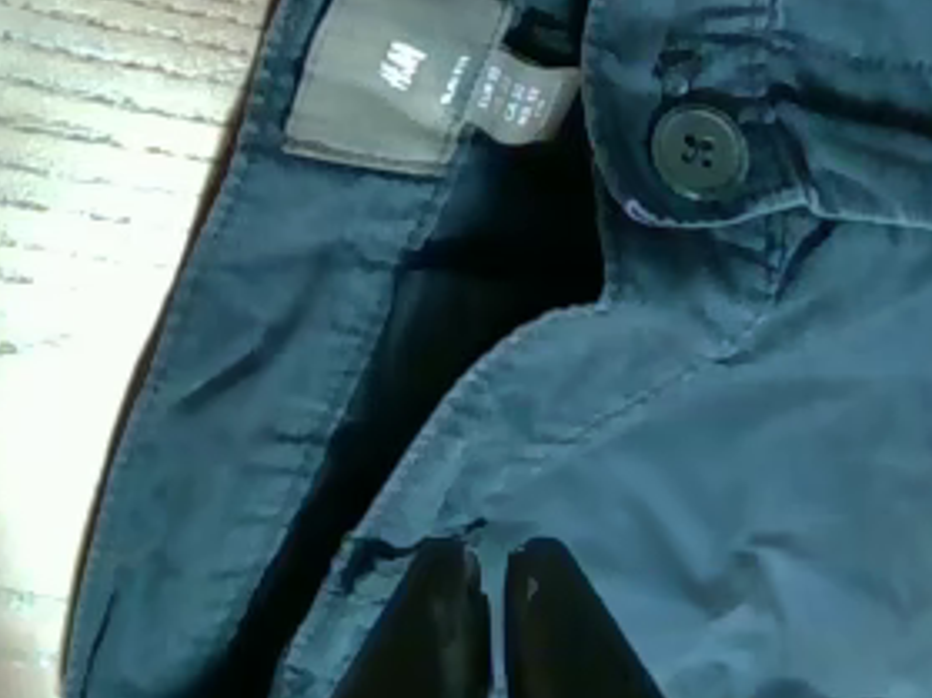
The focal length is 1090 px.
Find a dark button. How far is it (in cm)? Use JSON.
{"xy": [696, 158], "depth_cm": 18.4}
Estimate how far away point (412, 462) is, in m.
0.197
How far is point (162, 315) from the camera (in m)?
0.201
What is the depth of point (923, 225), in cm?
20.4
